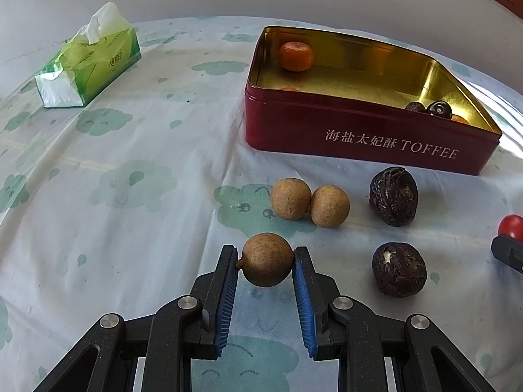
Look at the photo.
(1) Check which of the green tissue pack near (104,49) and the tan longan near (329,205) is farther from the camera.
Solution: The green tissue pack.
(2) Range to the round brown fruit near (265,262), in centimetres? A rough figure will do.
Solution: 11 cm.
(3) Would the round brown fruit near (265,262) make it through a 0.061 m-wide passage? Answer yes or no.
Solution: Yes.
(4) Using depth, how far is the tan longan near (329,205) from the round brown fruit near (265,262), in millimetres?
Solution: 52 mm.
